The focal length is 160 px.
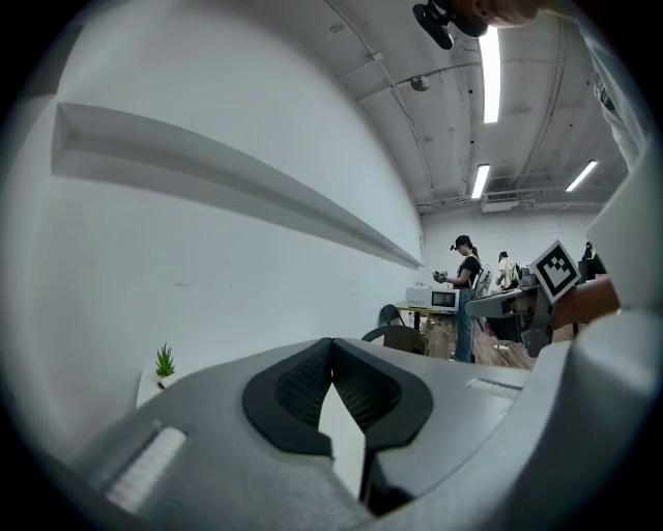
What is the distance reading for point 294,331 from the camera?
752mm

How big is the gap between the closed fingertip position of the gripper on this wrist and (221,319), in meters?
0.583

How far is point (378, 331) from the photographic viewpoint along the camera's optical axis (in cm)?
132.9

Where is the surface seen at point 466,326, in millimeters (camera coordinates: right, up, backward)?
(1618, -751, -1460)

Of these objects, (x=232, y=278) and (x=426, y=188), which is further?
(x=426, y=188)

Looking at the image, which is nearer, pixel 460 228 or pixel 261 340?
pixel 261 340

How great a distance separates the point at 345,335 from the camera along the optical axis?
1.105 meters

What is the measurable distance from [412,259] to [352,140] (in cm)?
246.8

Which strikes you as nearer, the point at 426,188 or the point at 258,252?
the point at 258,252

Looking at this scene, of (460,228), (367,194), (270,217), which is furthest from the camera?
(460,228)

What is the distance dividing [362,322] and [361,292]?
263 millimetres

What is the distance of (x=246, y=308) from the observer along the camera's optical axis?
0.570m

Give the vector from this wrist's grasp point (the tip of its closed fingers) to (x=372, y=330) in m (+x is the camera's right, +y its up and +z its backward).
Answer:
(0.401, -0.621, -1.374)

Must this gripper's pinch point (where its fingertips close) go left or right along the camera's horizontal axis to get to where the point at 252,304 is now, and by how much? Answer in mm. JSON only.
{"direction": "left", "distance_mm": 336}

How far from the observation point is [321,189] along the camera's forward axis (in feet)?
2.409

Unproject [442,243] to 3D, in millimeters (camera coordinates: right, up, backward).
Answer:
(3305, 615, -4073)

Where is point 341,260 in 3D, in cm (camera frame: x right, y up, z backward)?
(6.7, 2.1, -112.0)

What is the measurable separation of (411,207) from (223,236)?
3615mm

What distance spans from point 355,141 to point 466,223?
452.2cm

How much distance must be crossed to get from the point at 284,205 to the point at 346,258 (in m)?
0.609

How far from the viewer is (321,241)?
0.964 metres

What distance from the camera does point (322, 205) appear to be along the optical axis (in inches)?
33.68

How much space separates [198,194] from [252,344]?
625 millimetres

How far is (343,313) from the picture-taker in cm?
109.8

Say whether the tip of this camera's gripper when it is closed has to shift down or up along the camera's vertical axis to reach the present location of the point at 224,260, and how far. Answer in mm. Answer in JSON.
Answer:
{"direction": "up", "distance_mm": 64}

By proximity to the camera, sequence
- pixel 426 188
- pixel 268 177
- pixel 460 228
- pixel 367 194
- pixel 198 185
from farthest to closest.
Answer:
pixel 460 228 > pixel 426 188 > pixel 367 194 > pixel 268 177 > pixel 198 185

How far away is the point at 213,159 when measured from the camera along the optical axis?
0.422 metres
